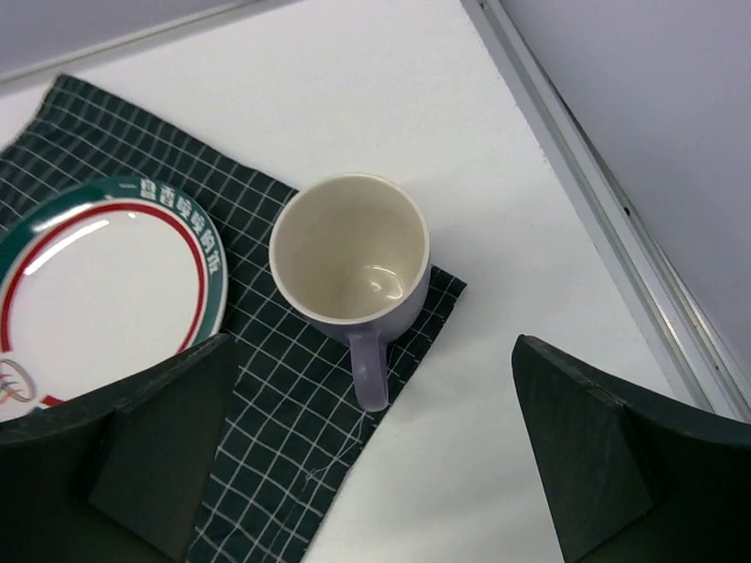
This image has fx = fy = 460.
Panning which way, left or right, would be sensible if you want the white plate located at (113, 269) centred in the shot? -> left
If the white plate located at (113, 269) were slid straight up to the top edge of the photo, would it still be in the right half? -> no
